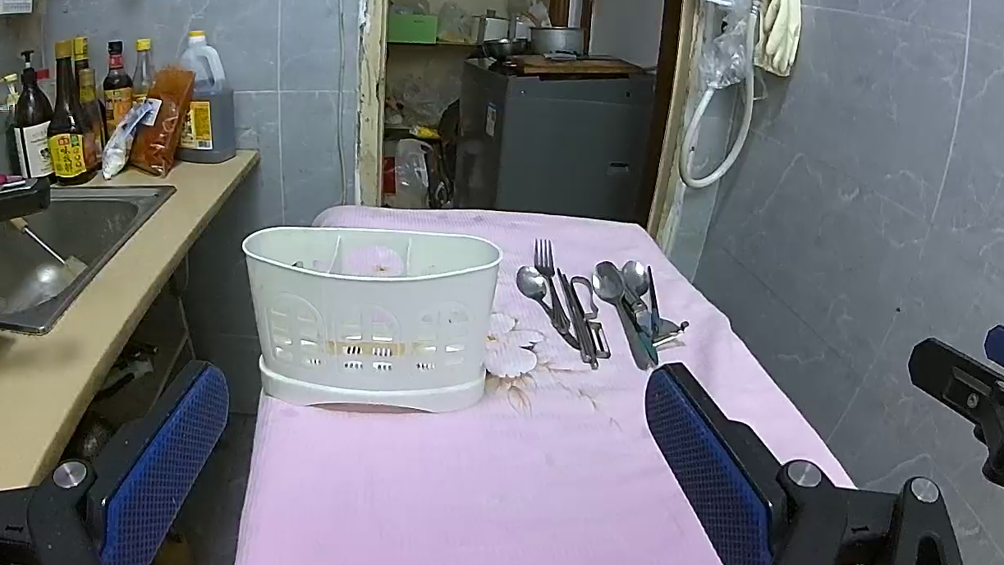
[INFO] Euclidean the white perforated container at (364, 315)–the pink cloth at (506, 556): 19 cm.
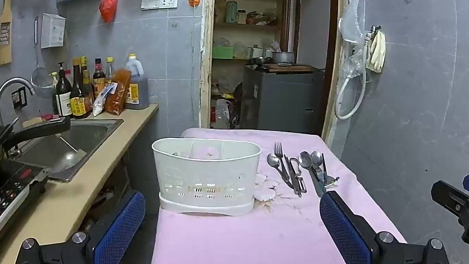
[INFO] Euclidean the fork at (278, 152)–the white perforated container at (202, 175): 33 cm.
